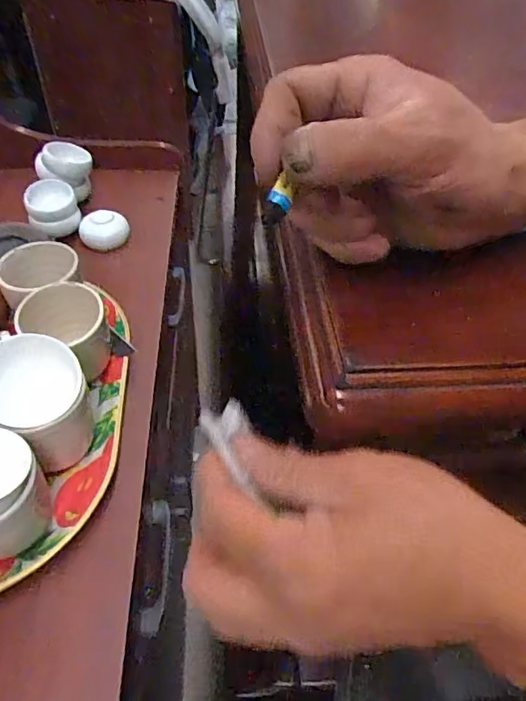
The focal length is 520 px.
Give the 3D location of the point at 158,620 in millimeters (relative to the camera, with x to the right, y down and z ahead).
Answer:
(-94, 244, 466)

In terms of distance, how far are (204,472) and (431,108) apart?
0.179 metres

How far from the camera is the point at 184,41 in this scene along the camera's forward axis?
130.5 centimetres

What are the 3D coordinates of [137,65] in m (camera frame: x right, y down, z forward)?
(-0.336, -0.761, 1.379)

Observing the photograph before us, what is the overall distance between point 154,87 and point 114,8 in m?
0.217

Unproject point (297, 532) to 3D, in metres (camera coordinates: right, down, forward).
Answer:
(0.013, 0.069, 0.196)

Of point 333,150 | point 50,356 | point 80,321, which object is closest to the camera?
point 333,150

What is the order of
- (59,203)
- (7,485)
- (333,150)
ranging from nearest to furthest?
(333,150)
(7,485)
(59,203)

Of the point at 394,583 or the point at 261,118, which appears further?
the point at 261,118

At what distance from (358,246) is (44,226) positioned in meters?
0.531

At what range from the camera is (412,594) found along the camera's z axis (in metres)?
0.184

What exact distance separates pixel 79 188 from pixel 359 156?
0.602 meters

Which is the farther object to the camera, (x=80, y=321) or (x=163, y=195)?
(x=163, y=195)

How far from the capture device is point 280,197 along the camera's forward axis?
0.218 m

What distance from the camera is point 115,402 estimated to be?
48.6 cm

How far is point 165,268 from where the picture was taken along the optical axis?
760 mm

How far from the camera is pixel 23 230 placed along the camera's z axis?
0.602m

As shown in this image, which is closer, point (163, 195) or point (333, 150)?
point (333, 150)

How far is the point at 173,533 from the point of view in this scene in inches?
20.46

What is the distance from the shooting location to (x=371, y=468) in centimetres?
21.4

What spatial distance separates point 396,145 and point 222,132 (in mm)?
1428

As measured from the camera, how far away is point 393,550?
18.8 centimetres

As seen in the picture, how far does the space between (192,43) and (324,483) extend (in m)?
1.383
